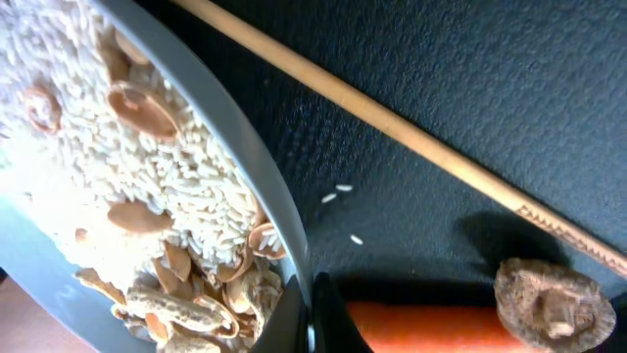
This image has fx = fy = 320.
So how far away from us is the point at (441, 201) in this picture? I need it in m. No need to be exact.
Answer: 0.13 m
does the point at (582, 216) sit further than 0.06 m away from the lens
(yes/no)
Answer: Yes
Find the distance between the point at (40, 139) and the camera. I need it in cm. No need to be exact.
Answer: 12 cm
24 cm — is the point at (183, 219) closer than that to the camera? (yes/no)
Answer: Yes
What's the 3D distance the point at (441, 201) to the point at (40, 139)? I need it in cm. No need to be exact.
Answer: 16 cm
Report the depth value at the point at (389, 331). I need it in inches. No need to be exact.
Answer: 6 in
